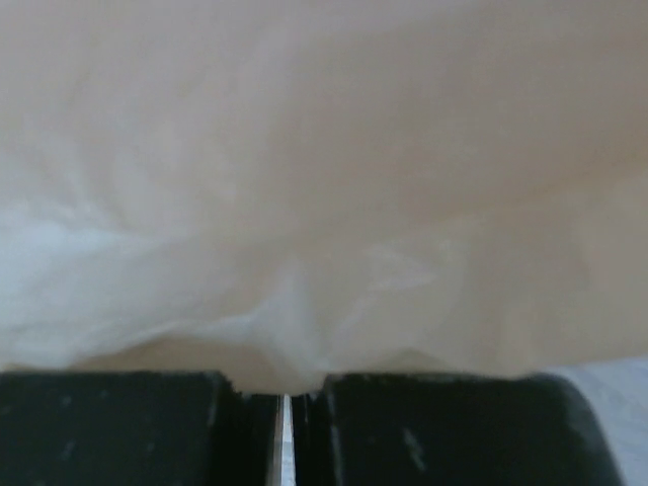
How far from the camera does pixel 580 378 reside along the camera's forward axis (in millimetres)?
176

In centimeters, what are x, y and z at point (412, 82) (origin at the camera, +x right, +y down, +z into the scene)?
(3.4, -6.3, 17.4)

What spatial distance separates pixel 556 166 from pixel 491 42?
0.06m

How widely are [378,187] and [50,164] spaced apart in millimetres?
138

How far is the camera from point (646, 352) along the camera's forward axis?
177mm

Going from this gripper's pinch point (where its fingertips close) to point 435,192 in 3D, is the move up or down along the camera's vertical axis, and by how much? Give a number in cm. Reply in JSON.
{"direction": "up", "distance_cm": 3.8}

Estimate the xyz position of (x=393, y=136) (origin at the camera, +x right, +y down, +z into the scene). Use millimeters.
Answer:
(27, -42, 175)

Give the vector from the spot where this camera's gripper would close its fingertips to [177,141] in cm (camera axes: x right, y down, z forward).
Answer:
(-4.7, -6.0, 2.7)

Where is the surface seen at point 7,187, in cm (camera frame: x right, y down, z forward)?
(-13.5, -2.4, 17.6)

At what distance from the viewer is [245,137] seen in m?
0.17

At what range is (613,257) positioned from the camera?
0.18m

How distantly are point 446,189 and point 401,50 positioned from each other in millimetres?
58

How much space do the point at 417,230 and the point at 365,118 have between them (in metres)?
0.05

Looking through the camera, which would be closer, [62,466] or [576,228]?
[62,466]

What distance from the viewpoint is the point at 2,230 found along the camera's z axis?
0.570 feet

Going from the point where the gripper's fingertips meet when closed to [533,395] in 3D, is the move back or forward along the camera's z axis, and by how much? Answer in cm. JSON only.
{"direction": "back", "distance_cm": 11.4}

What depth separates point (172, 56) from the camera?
0.18 meters

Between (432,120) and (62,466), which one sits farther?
(432,120)

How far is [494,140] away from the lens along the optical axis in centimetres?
17.7

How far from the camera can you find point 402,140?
0.576 ft

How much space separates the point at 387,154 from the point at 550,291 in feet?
0.28

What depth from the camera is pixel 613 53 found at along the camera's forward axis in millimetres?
184

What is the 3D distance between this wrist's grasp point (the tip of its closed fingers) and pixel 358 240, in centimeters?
4.4

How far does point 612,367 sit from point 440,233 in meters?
0.08

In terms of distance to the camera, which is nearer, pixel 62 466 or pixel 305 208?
pixel 62 466
